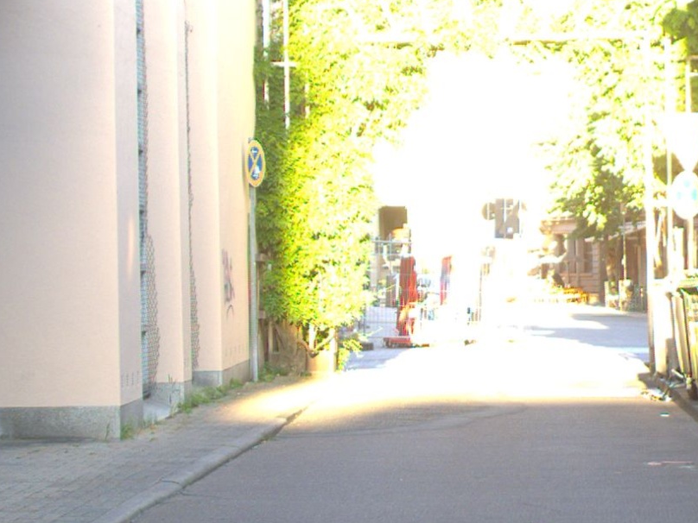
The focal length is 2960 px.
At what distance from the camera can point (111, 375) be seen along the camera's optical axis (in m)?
25.0

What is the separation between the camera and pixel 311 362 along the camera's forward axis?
40171 millimetres

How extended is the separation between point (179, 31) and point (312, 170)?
10.3 metres

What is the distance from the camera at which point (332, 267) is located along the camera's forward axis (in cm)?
4000

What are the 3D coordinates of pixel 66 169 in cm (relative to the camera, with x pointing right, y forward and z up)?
(-237, 2501, 76)

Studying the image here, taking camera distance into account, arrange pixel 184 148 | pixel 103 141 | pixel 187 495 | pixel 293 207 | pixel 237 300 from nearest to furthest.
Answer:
pixel 187 495 < pixel 103 141 < pixel 184 148 < pixel 237 300 < pixel 293 207

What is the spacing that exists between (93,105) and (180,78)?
205 inches

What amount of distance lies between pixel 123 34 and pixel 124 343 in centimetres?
259

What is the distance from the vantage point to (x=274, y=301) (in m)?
38.2

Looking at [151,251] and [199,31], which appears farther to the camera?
[199,31]

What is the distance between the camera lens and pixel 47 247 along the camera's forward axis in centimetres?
2501

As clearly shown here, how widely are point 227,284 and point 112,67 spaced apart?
9.79 m

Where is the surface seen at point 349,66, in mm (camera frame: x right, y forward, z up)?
(13, 40484, 2638)

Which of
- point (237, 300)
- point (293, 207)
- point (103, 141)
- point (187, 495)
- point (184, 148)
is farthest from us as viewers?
point (293, 207)

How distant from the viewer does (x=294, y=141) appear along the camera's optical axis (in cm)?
4034

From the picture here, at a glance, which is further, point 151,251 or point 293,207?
point 293,207

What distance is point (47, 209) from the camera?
2502 cm

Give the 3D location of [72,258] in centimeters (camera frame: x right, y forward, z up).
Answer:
(-231, 2501, 2)

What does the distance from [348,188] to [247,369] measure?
621 centimetres

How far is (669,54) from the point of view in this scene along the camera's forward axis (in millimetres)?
40470

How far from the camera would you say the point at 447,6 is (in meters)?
40.7

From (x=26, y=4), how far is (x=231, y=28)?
965 cm

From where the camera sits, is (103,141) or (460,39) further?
(460,39)
